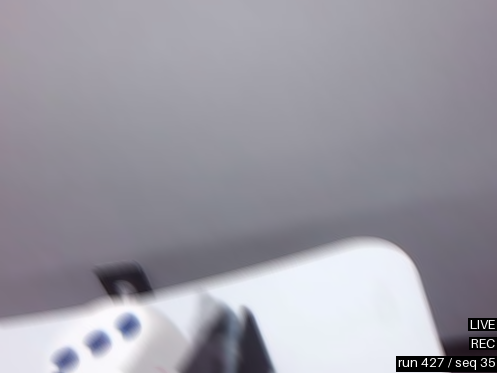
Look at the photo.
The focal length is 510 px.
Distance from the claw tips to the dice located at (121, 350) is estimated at 32.2 cm.
